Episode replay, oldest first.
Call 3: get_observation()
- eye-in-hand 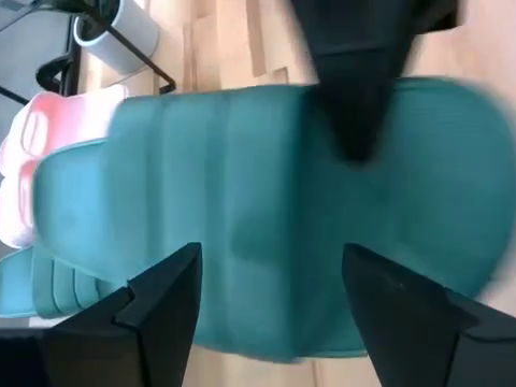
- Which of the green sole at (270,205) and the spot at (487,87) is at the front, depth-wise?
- The green sole at (270,205).
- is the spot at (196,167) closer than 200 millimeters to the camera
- Yes.
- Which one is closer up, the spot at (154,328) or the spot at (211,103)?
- The spot at (154,328).
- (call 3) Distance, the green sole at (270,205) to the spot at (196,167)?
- 31 millimeters.
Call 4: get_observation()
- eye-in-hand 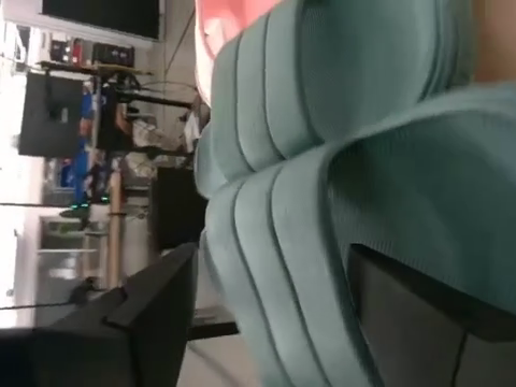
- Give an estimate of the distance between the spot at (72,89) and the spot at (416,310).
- 3168 millimeters.
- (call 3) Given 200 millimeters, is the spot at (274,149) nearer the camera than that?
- Yes.
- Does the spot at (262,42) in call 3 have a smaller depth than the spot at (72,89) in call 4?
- Yes.
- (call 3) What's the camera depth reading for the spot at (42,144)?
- 432 millimeters.
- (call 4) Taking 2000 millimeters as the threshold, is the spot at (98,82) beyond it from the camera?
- Yes.
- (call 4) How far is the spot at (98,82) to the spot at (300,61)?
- 2955 millimeters.
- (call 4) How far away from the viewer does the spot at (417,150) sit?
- 124 millimeters.
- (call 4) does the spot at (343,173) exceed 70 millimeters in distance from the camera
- Yes.
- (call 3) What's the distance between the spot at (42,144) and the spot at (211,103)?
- 404 millimeters.
